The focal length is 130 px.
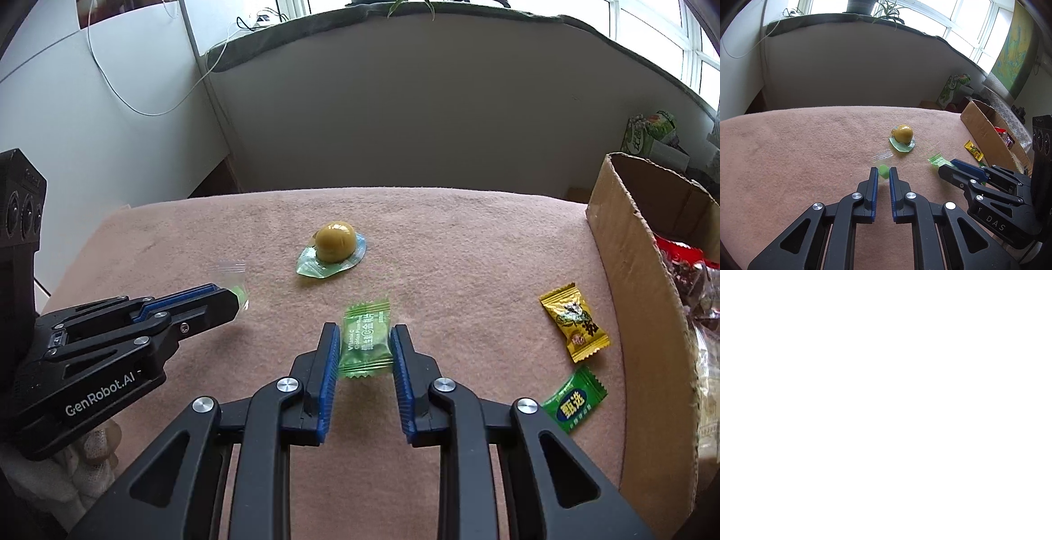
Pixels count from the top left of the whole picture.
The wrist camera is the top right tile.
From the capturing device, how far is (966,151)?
20.7cm

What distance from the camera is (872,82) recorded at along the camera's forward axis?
1.995ft

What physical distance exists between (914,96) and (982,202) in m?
0.78

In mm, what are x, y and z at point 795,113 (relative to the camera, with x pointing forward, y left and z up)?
(161, 137, 38)

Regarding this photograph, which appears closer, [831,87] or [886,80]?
[831,87]

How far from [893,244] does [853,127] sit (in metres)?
0.15

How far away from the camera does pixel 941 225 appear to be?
0.199 feet

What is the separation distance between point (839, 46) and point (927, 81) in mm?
541

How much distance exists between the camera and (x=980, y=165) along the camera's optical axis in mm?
191

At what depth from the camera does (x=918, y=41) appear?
1.584ft

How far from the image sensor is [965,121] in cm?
26.9

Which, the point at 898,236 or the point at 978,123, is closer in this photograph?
the point at 898,236

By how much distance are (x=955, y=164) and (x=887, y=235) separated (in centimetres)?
12.1

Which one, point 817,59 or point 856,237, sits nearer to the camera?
point 856,237

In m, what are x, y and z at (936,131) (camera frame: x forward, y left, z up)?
(0.219, -0.095, 0.012)

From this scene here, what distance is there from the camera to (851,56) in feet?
1.54

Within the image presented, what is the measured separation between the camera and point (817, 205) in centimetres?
6.4
